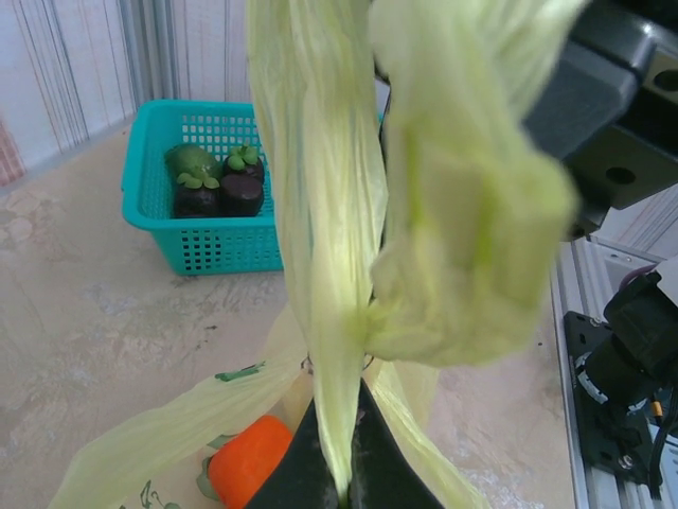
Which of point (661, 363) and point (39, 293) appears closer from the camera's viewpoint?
point (661, 363)

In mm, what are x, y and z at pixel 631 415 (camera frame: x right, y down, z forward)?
(309, 169, 424)

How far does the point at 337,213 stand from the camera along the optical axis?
0.257 feet

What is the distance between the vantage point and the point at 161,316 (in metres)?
0.425

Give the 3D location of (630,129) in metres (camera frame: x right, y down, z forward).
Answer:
(0.070, -0.029, 0.096)

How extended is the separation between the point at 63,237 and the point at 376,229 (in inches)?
20.37

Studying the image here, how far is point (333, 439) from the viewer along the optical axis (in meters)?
0.070

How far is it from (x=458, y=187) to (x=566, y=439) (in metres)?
0.444

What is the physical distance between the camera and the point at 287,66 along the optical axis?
3.18 inches

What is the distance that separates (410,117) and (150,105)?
0.546 metres

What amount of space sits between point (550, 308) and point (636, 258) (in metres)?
0.239

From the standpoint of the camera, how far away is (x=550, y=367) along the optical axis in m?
0.468

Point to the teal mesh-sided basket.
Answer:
[202,239]

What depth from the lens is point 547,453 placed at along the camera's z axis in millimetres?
391

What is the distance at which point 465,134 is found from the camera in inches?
2.48

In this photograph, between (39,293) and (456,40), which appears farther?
(39,293)

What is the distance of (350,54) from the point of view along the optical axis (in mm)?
76

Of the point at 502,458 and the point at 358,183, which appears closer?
the point at 358,183
